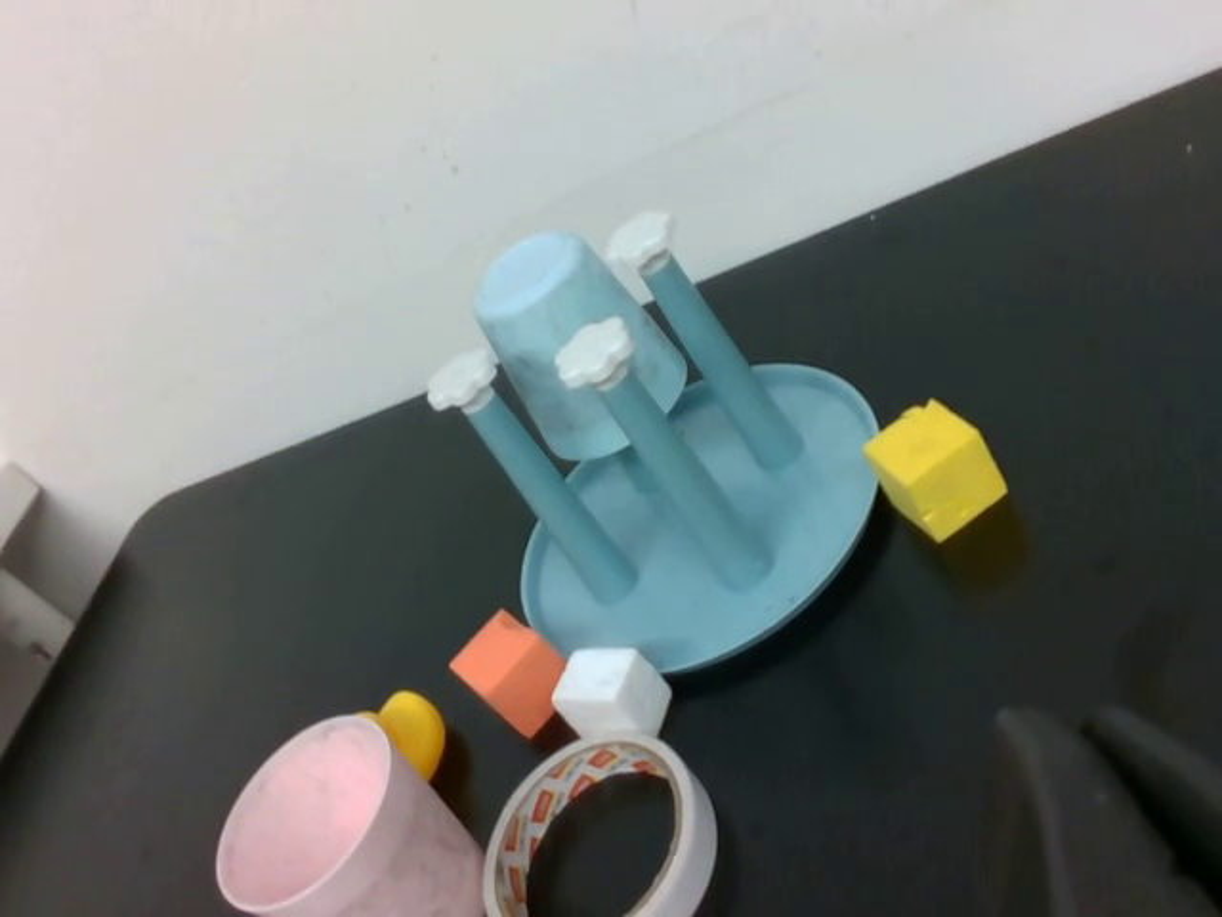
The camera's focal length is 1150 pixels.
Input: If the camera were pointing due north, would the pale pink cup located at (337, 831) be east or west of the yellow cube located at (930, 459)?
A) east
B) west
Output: B) west
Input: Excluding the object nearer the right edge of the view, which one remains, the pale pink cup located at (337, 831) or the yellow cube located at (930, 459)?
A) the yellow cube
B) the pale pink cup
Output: B) the pale pink cup
